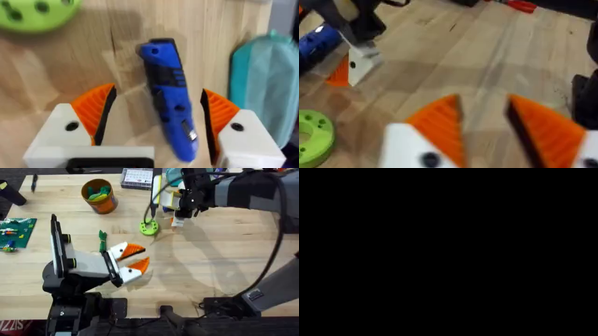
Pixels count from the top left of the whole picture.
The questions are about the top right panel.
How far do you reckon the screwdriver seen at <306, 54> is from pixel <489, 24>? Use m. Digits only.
0.475
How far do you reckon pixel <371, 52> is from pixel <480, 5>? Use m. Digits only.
0.560
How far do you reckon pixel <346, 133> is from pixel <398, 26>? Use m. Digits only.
0.351
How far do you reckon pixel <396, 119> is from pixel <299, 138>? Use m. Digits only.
0.131
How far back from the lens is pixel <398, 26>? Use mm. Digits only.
654
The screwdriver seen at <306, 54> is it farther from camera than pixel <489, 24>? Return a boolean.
False
